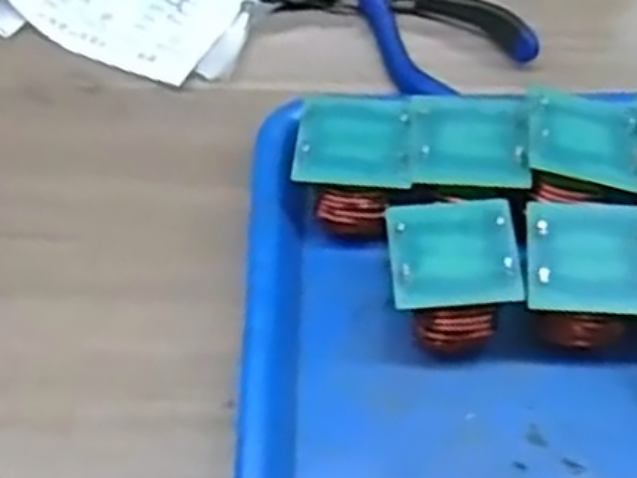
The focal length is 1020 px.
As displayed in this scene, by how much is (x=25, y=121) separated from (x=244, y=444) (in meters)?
0.214

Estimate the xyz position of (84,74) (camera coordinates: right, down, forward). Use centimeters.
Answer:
(-11.4, -8.0, 50.2)

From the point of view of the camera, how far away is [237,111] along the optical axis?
485 mm

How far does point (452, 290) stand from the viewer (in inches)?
14.74

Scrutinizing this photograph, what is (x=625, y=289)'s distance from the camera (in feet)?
1.217

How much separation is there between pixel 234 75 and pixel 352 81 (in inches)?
2.24

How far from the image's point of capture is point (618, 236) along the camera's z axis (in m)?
0.380

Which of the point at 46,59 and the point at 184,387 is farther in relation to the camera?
the point at 46,59

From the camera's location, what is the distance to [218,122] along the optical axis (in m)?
0.483

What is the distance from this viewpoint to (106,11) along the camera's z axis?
0.524 metres

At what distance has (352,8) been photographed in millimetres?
511

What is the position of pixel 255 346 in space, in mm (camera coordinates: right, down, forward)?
(-24, 41, 386)

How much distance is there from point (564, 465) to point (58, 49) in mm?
315

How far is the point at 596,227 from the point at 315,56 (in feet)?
0.611

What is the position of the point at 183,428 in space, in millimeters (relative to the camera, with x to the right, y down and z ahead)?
(-54, 76, 410)

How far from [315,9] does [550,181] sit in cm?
17.8

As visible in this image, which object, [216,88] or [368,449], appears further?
[216,88]

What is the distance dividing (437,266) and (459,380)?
55mm

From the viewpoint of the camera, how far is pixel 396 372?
16.04 inches

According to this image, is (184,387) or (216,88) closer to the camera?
(184,387)

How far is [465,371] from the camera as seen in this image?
1.341ft
